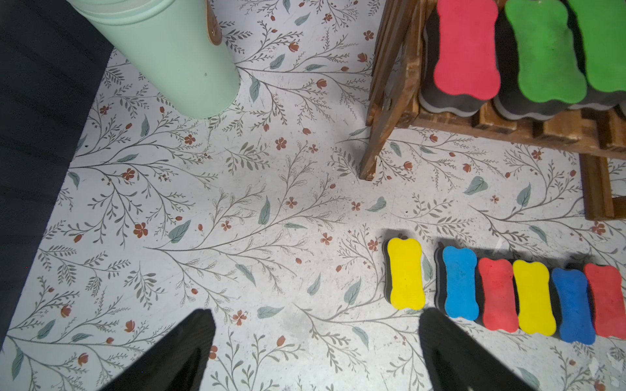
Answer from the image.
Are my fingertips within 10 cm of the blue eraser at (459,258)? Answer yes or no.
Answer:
No
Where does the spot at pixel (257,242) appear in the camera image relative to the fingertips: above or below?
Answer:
In the camera image, the spot at pixel (257,242) is above the fingertips.
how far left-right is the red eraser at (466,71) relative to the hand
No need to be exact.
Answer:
Approximately 9 cm to the right.
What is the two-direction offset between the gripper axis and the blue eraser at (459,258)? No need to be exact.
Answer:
Move the gripper 17 cm to the right and 8 cm down.
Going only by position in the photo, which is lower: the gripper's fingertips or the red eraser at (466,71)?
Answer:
The gripper's fingertips are lower in the photo.
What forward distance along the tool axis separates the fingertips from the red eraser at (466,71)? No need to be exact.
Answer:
8 cm along the approach axis.
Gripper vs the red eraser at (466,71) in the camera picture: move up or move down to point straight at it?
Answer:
Up, as the camera sees it.
